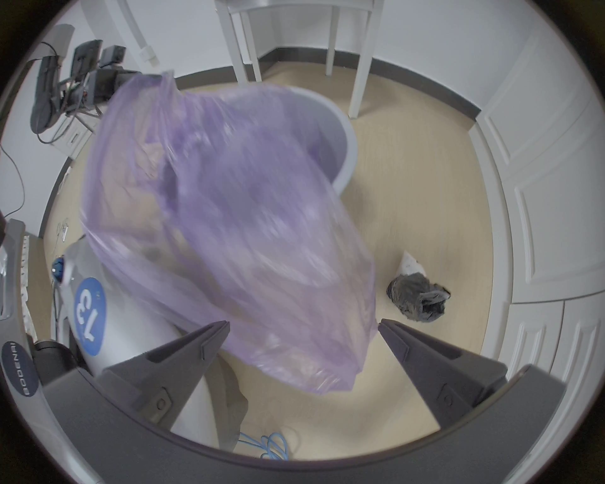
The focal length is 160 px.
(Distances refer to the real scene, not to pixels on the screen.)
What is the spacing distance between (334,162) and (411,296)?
22.0 centimetres

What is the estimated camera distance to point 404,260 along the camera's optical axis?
12.85 inches

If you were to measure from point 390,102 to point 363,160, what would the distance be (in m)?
0.42

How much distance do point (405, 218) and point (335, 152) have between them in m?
0.30

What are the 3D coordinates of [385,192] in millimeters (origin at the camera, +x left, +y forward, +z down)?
(-222, 395, -131)

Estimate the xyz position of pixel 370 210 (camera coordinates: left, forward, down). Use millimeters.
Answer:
(-169, 383, -78)

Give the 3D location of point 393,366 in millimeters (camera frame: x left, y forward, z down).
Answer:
(-214, 292, 292)

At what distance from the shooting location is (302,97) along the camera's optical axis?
0.565 feet

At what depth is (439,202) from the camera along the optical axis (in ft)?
1.27

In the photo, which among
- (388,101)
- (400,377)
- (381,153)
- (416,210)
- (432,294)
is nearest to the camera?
(432,294)

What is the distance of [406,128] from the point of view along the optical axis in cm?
46.0

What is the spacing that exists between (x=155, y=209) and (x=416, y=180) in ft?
2.62

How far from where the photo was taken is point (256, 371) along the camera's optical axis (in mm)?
301

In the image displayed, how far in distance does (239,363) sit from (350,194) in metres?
0.49

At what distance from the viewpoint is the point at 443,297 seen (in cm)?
17.7

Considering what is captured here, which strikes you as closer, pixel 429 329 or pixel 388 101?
pixel 429 329

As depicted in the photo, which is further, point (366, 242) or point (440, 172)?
point (440, 172)

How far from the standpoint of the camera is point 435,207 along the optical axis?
0.38 m

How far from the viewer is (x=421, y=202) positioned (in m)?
0.39

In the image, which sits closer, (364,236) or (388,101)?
(364,236)

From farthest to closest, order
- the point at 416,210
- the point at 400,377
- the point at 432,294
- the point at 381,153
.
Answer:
the point at 381,153
the point at 416,210
the point at 400,377
the point at 432,294

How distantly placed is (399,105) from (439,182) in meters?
0.40

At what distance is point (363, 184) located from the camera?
40.1 centimetres
